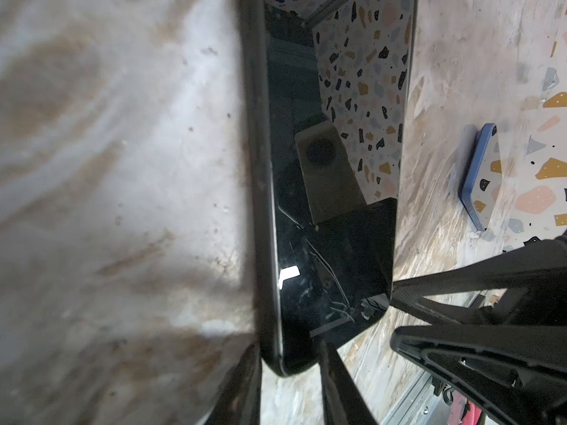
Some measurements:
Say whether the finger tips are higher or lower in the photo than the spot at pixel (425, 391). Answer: Higher
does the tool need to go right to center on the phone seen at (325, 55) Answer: Yes
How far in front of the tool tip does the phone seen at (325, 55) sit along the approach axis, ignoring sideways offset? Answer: Approximately 0.034 m
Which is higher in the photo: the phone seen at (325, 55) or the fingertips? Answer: The phone seen at (325, 55)
